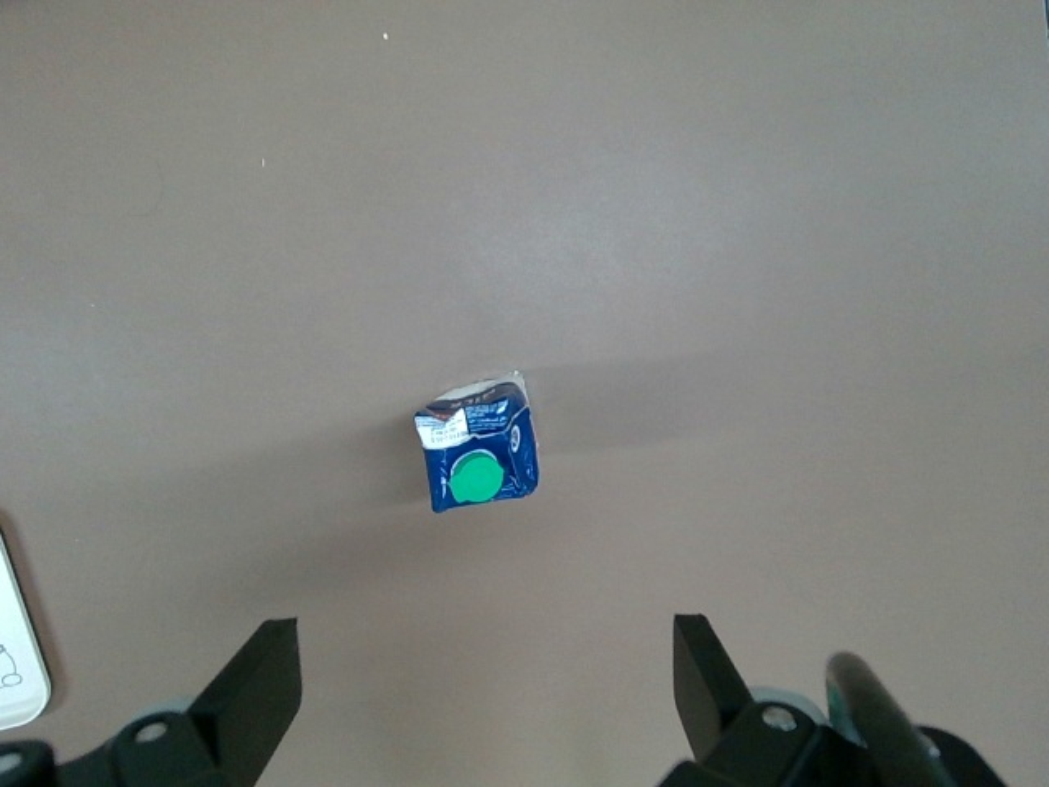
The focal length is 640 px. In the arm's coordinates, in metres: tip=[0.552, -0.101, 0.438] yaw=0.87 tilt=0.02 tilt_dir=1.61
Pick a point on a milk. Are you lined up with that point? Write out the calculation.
Milk: at (477, 461)
Going straight down, the gripper lands at: (501, 450)
Error right in the picture ≈ -0.015 m
Error up in the picture ≈ -0.005 m
Picture right, in the arm's axes = (cos(yaw), sin(yaw)) = (cos(0.87), sin(0.87)) = (0.645, 0.764)
Picture up, in the arm's axes = (-sin(yaw), cos(yaw)) = (-0.764, 0.645)
Move = error right · picture right + error up · picture up = -0.015 · (0.645, 0.764) + (-0.005) · (-0.764, 0.645) = (-0.006, -0.015) m
New position = tip + move = (0.552, -0.101) + (-0.006, -0.015) = (0.546, -0.116) m
Length of the move = √((-0.006)² + (-0.015)²) = 0.016 m
Lined up (within 0.02 m)? 0.016 < 0.02, so yes
